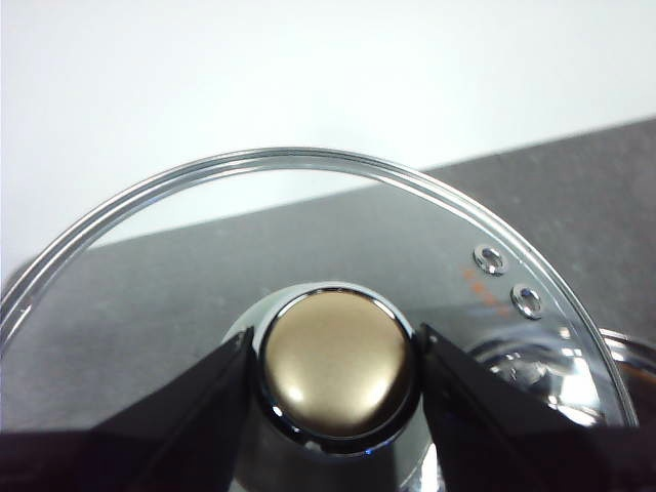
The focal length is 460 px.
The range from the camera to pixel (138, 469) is 6.6 centimetres.
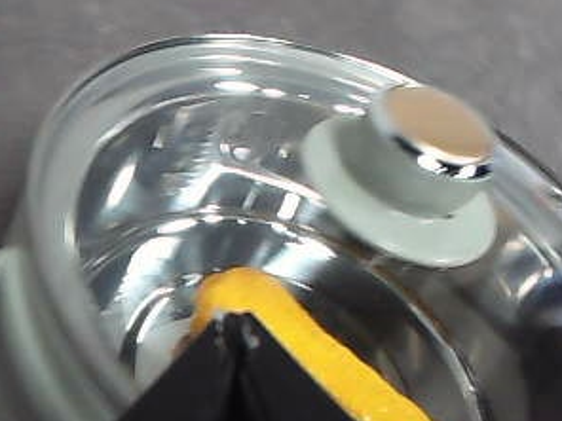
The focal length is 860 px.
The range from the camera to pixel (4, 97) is 50.6 centimetres.
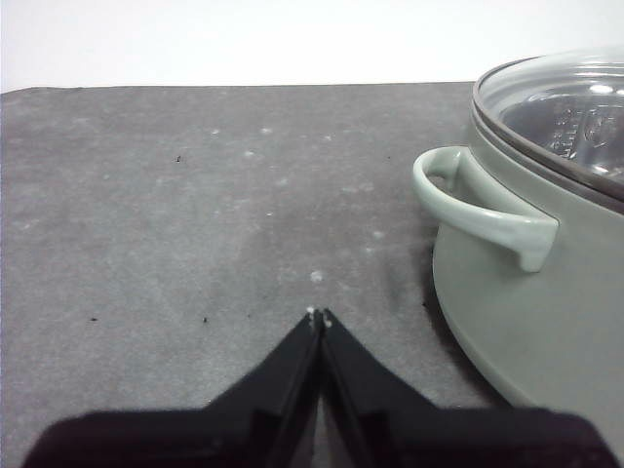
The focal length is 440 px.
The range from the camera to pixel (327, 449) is 21.8 centimetres.
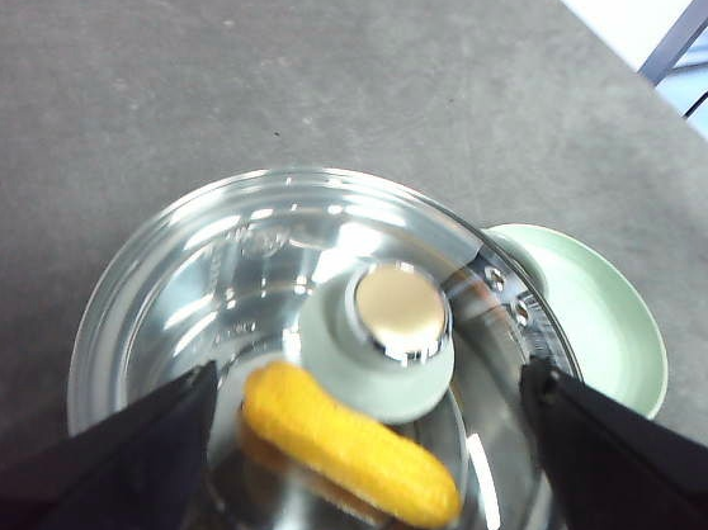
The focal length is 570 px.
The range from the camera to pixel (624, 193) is 66.9 centimetres.
